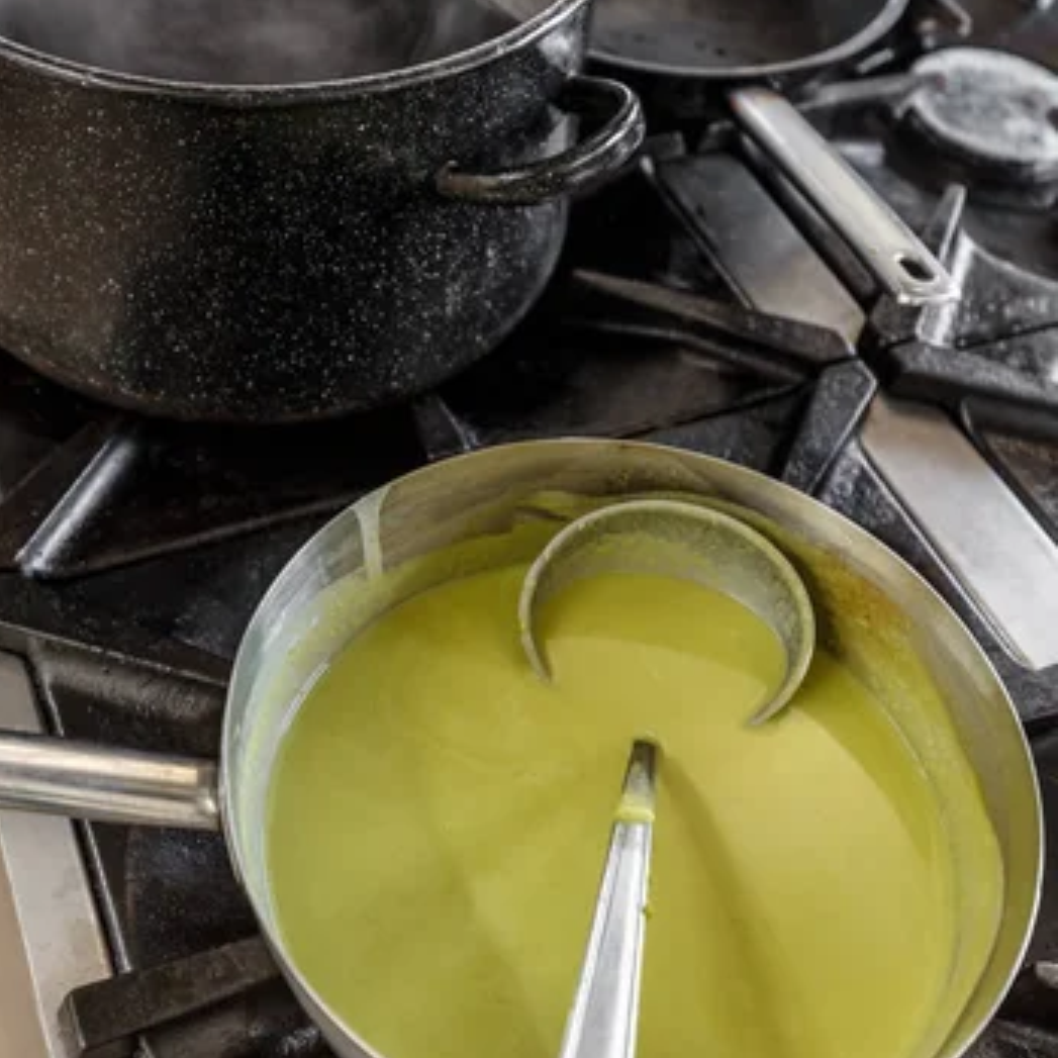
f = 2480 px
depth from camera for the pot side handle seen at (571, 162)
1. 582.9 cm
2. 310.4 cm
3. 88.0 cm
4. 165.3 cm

3.

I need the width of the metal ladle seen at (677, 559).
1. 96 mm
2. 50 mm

1.

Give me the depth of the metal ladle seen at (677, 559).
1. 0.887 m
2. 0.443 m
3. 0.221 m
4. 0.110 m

1.

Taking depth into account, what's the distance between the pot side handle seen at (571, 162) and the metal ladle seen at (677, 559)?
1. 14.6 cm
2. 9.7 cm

1.

